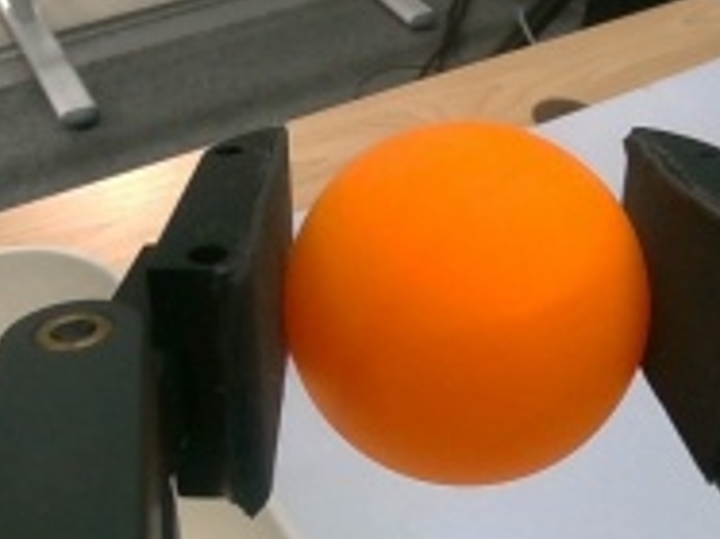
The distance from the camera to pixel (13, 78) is 171.4cm.
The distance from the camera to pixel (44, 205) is 49.8cm.
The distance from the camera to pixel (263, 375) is 9.0cm.
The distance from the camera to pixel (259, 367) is 8.7cm.
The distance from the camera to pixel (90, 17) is 189.6cm.
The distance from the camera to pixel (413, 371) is 9.3cm.
